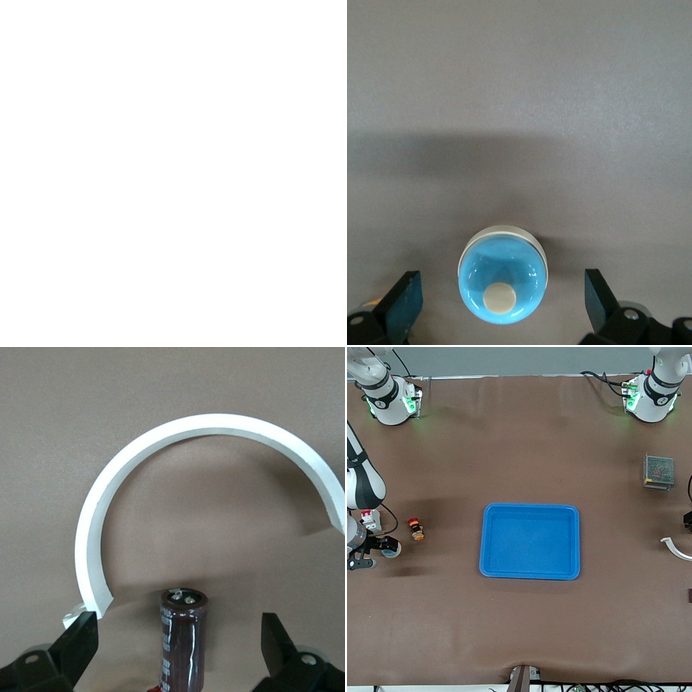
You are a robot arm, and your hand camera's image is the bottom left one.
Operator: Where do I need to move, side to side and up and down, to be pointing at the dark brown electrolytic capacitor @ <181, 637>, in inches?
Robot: 0.0 to the right; 0.2 down
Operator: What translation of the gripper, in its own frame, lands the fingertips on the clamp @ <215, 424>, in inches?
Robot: 0.8 to the right; 4.5 up; 0.3 back
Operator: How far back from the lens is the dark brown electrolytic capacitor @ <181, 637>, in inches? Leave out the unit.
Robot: 6.4
